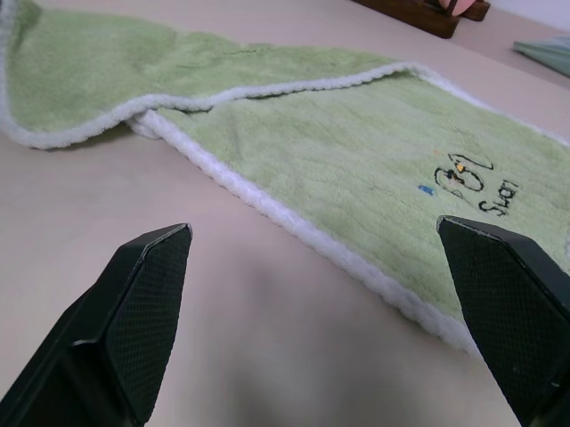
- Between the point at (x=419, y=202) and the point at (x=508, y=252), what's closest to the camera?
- The point at (x=508, y=252).
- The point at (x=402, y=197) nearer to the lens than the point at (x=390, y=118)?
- Yes.
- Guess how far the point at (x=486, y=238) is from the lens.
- 79 millimeters.
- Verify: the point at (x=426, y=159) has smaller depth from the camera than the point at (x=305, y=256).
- No.
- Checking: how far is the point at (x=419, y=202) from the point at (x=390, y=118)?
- 94 millimeters.
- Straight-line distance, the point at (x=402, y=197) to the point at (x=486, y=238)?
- 133 millimeters.
